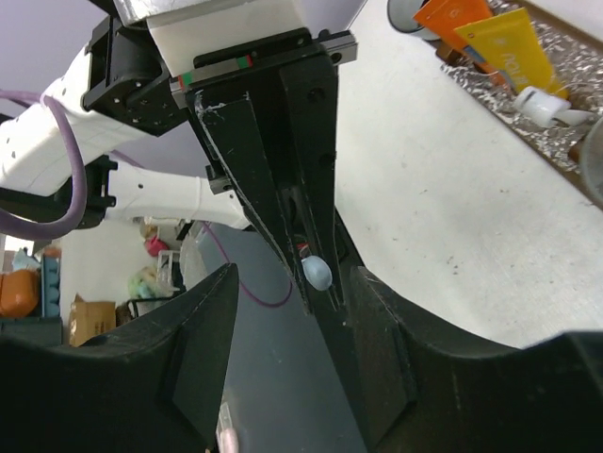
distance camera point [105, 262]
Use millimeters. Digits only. 2359
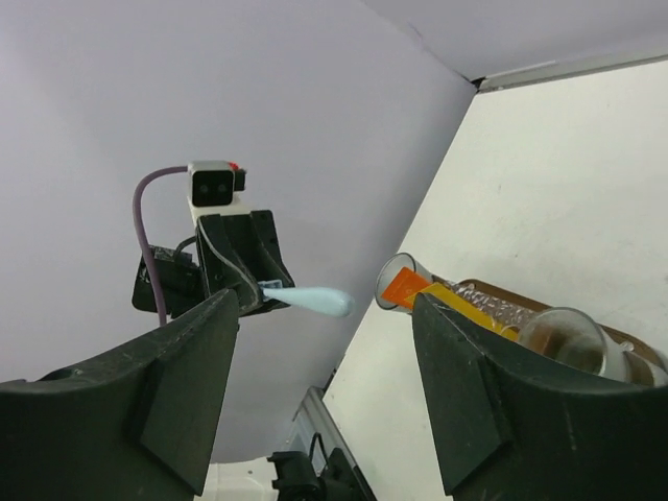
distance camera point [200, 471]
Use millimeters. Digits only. 109
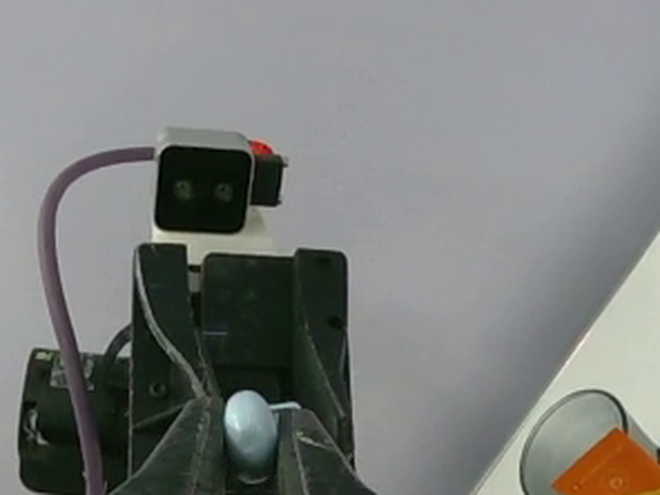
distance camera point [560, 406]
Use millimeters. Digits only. 571
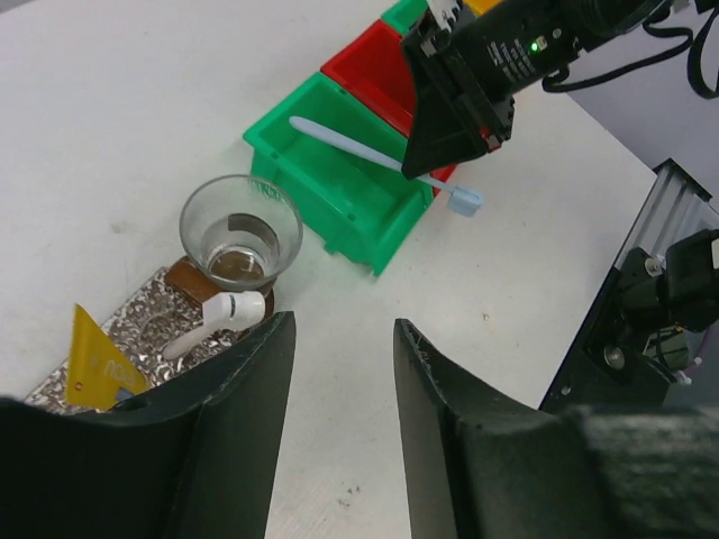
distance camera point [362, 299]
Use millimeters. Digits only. 464
